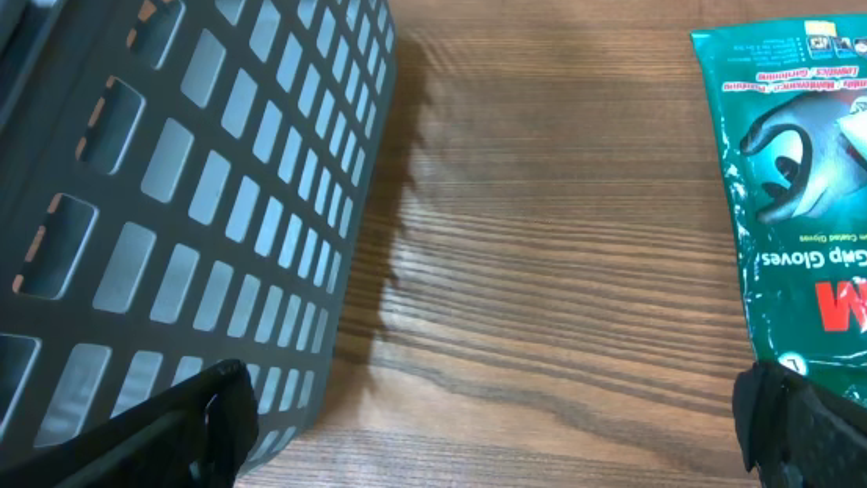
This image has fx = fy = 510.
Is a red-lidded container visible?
No.
What's the range from the camera to the glove packet? Don't guess: give 'null' if it isn't shown.
Roughly 12.7 inches.
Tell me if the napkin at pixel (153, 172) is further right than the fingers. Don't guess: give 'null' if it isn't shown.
null
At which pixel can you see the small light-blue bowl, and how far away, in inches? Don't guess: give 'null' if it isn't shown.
null
